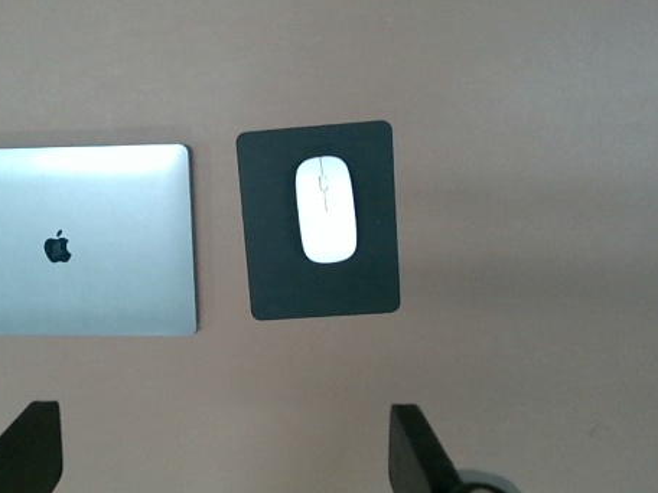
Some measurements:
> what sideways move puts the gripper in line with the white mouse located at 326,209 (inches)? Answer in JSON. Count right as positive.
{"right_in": 3.1}
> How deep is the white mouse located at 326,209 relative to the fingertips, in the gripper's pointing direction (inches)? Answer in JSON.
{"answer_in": 16.7}
